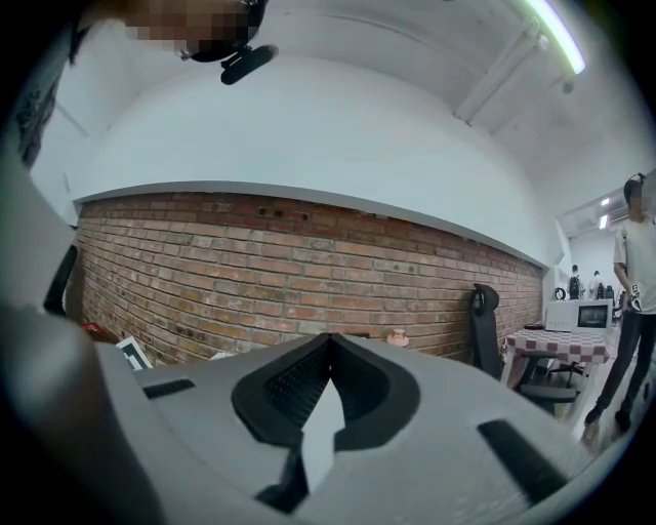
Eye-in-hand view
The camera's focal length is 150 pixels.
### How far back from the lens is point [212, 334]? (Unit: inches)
Close to 20.3 in.

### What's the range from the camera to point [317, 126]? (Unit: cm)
61.9 cm or so.

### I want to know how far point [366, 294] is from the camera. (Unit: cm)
Close to 64.1 cm.

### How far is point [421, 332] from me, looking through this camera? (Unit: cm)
About 63.8 cm.

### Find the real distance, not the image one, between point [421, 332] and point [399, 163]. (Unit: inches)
It comes to 32.4 in.

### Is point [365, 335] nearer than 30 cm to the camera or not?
no

